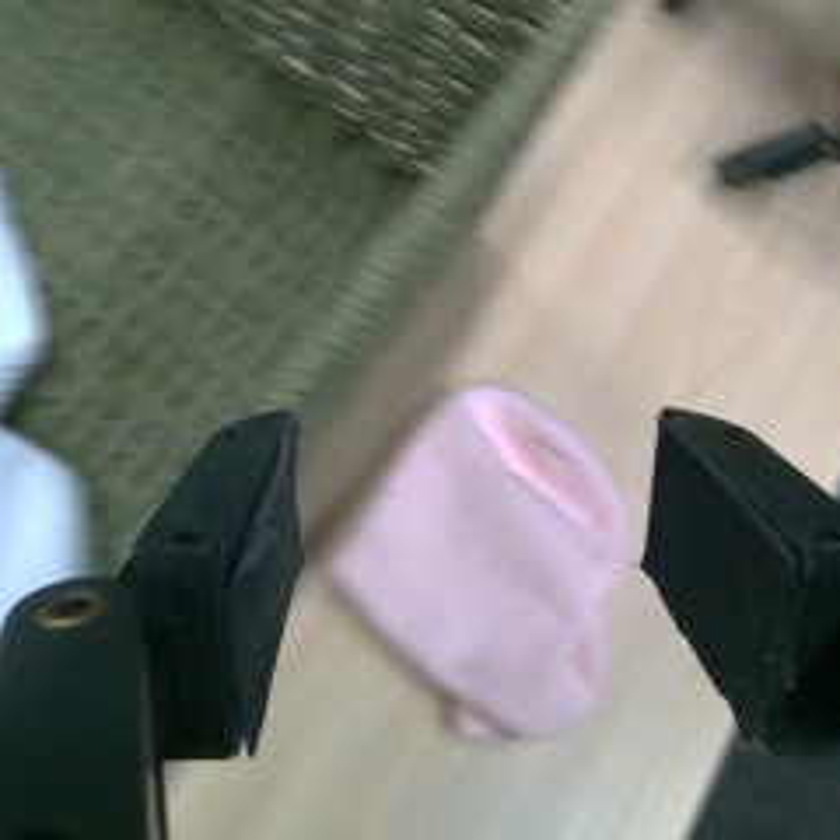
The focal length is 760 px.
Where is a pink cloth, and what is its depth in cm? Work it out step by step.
Location: (484, 561)
Opposite edges: (404, 448), (601, 680)
Span in the image = √((601 - 404)² + (680 - 448)²) = 304 px
True span ≈ 10.2 cm
Depth = focal length × true span / span in the image = 760 × 10.2 / 304 = 25.5 cm
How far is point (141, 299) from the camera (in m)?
0.241
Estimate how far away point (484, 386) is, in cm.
26.8
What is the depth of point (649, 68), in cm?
32.1
